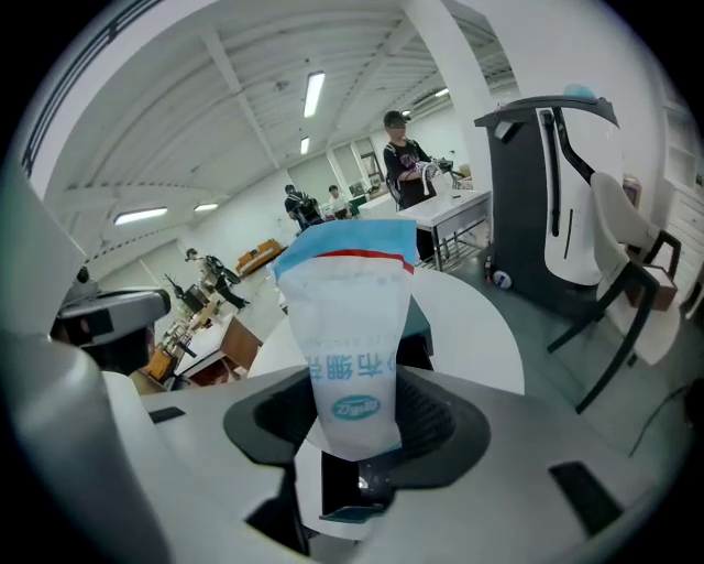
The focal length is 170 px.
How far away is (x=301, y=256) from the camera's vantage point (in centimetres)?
8.1

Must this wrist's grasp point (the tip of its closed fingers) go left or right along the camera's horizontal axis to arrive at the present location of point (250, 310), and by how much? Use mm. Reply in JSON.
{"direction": "left", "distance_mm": 2012}

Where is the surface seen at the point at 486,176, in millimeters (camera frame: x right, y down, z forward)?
(1090, -909, 1049)

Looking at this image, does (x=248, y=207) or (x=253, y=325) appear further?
(x=248, y=207)

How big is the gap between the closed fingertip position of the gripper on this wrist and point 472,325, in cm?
22.0

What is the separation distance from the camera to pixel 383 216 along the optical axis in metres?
3.70

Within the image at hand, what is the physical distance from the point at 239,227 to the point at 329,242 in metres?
6.22

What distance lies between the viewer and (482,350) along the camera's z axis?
0.19m

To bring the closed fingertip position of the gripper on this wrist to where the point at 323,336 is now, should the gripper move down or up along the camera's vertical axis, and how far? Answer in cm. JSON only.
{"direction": "up", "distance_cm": 2.8}

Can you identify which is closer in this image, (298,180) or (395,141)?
(395,141)

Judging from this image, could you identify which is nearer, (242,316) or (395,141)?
(395,141)

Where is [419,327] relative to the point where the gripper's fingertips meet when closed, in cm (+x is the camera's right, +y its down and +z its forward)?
(7.7, -0.4, 7.2)

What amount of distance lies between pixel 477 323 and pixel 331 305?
251 mm

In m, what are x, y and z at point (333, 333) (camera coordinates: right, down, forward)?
(-0.011, 0.023, 0.077)

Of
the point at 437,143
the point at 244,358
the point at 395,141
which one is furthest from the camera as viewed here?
the point at 437,143

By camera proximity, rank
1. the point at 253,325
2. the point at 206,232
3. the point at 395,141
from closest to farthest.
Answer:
1. the point at 395,141
2. the point at 253,325
3. the point at 206,232

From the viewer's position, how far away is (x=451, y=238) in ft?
3.97

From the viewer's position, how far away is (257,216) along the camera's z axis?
4724 mm

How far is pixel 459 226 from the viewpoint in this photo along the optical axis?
1.16 metres

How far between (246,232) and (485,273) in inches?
240.35

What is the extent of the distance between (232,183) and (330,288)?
580.8 cm

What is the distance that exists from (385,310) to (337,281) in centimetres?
2.8

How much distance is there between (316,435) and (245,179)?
599.5 cm

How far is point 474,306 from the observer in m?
0.25

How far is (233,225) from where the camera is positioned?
4512mm

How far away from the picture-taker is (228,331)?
3.384 feet

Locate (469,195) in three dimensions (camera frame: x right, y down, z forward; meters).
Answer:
(0.952, -0.760, 1.168)
